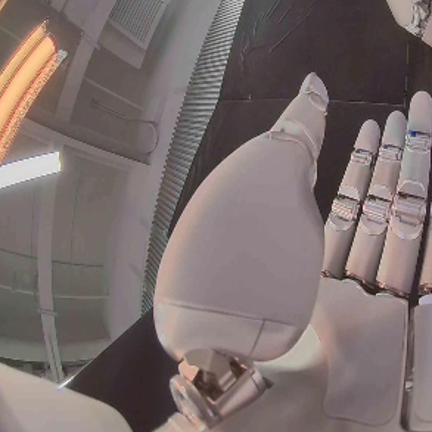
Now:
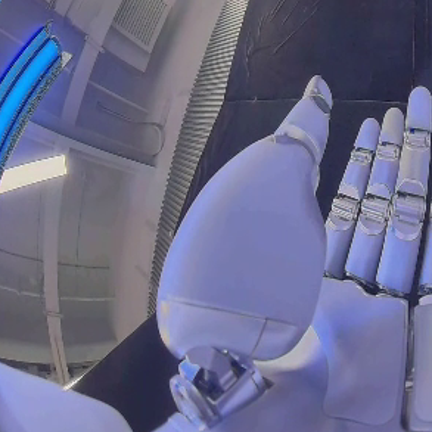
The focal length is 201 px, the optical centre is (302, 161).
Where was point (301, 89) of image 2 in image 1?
[296, 87]
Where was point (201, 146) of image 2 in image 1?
[195, 145]
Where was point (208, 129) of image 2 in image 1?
[202, 127]
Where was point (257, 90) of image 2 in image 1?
[252, 90]
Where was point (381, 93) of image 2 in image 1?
[375, 94]
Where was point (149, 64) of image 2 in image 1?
[145, 61]
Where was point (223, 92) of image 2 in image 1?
[218, 90]
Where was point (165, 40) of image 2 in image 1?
[161, 37]
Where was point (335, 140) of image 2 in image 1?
[331, 140]
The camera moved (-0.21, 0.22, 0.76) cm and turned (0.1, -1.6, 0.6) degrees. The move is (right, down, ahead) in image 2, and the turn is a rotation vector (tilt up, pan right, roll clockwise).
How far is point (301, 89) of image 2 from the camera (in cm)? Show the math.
Same point in image 1: (296, 87)
Lens distortion: too large to triangulate
Depth by eye ≈ 90.4 cm
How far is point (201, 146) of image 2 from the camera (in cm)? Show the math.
Same point in image 1: (195, 145)
Lens distortion: too large to triangulate
Depth by eye ≈ 126.7 cm
